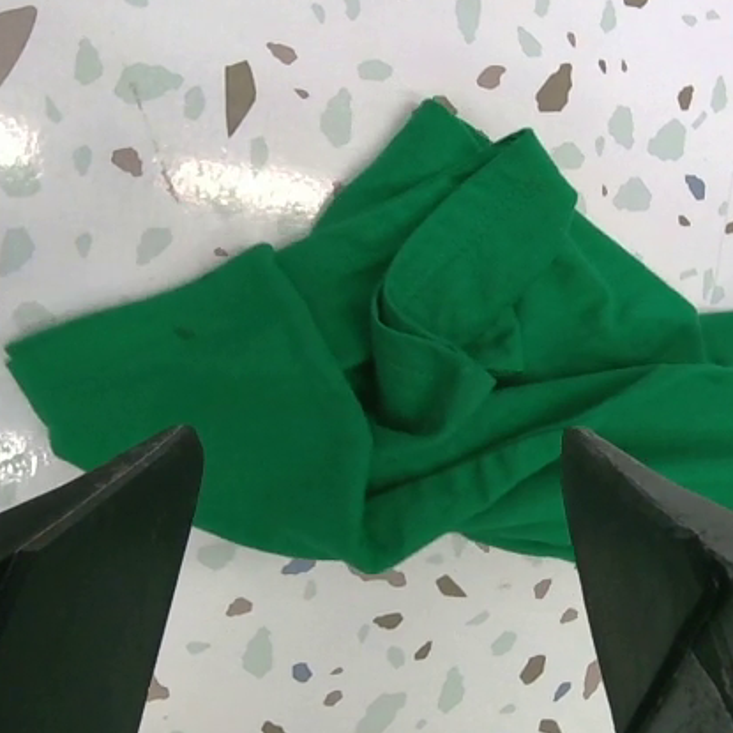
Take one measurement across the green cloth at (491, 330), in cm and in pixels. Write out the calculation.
Actual size ≈ 16.6 cm
Opposite edges: (487, 542), (495, 144)
Size in pixels = √((495 - 487)² + (542 - 144)²) = 398 px
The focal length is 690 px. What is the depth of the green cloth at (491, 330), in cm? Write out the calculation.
Distance from the camera = focal length · actual size / size in pixels = 690 · 16.6 / 398 = 28.8 cm
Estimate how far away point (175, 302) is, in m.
0.246
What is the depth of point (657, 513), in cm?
9.4
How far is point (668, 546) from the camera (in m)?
0.087
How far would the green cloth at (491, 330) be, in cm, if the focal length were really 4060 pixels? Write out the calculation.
Distance from the camera = focal length · actual size / size in pixels = 4060 · 16.6 / 398 = 169.3 cm
